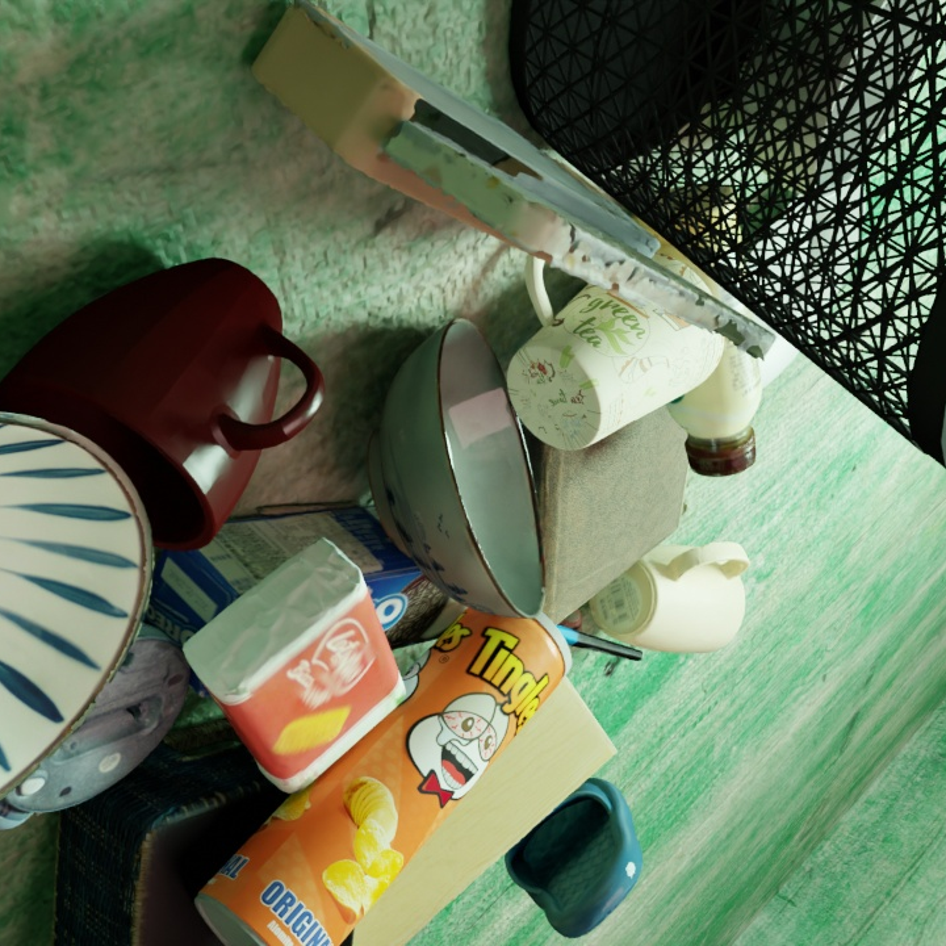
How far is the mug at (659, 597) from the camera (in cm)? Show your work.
Edges: (588, 602), (745, 602)
Physical size ~ 11.7 cm
Size in the image = 745 - 588 = 157 px
Focal length ~ 1210 px
Depth = focal length * physical size / size in the image = 1210 * 11.7 / 157 = 90.2 cm
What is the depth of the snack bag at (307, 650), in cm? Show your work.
Edges: (227, 718), (375, 605)
Physical size ~ 8.1 cm
Size in the image = sqrt((375 - 227)**2 + (718 - 605)**2) = 186 px
Depth = focal length * physical size / size in the image = 1210 * 8.1 / 186 = 52.7 cm
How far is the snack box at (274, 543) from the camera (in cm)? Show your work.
Edges: (149, 601), (457, 608)
Physical size ~ 15.5 cm
Size in the image = sqrt((457 - 149)**2 + (608 - 601)**2) = 308 px
Depth = focal length * physical size / size in the image = 1210 * 15.5 / 308 = 60.9 cm
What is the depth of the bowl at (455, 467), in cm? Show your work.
Edges: (459, 319), (493, 614)
Physical size ~ 14.3 cm
Size in the image = sqrt((493 - 459)**2 + (614 - 319)**2) = 297 px
Depth = focal length * physical size / size in the image = 1210 * 14.3 / 297 = 58.3 cm
